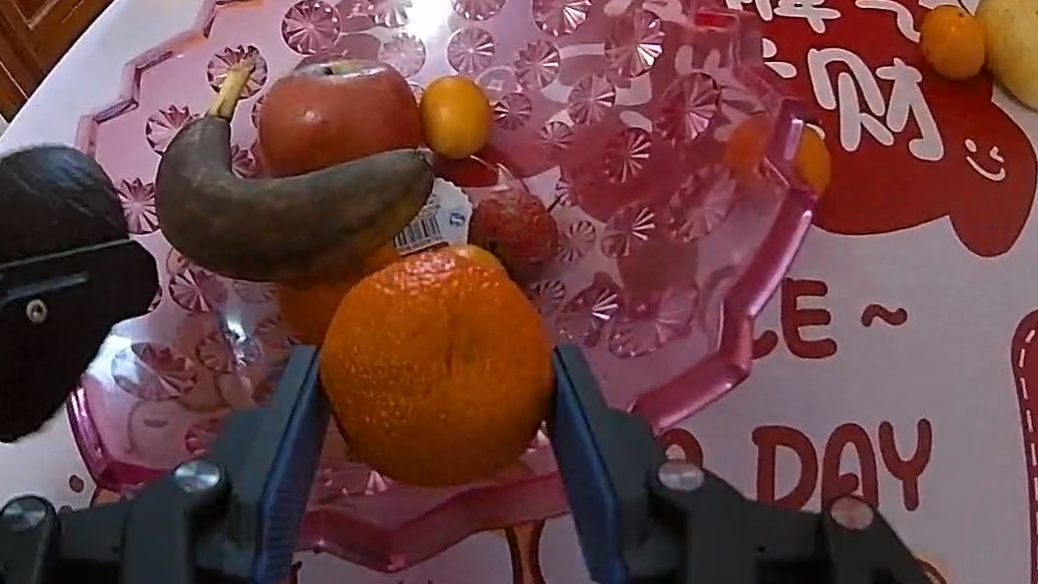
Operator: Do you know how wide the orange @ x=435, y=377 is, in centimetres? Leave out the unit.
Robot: 3.9
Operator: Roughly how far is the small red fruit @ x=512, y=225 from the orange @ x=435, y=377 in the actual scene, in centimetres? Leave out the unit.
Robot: 10.8
